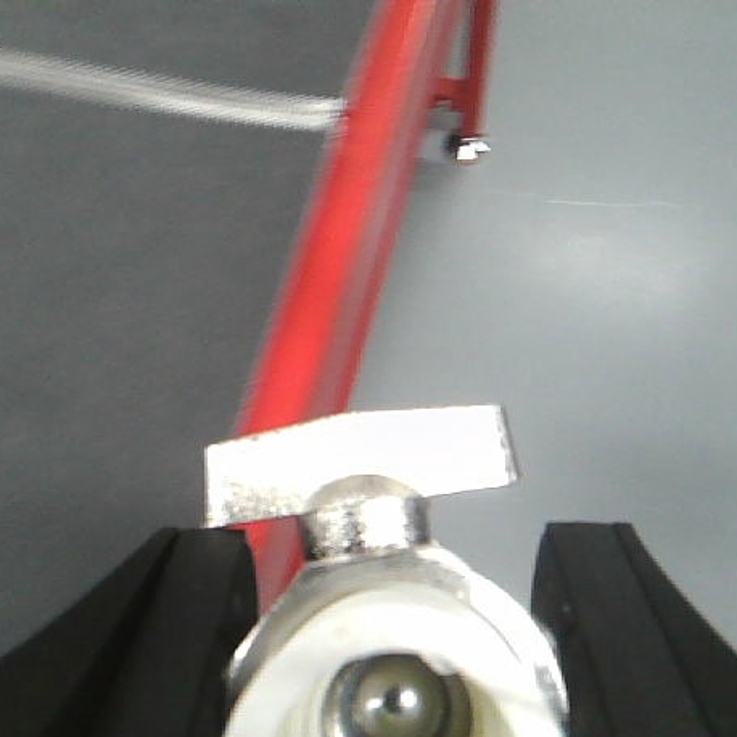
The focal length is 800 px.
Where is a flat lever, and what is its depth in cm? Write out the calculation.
Position in the image: (361, 464)
Endpoints: (205, 480), (508, 438)
Span in pixels = sqrt((508 - 205)**2 + (480 - 438)**2) = 306 px
Real span ~ 5.2 cm
Distance = focal length * real span / span in pixels = 800 * 5.2 / 306 = 13.6 cm
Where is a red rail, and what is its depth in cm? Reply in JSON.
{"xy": [338, 274], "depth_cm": 49.8}
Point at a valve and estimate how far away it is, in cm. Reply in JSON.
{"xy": [393, 652], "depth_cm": 10.2}
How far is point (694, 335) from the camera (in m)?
1.348
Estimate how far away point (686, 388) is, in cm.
131.5
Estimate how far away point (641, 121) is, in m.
1.510
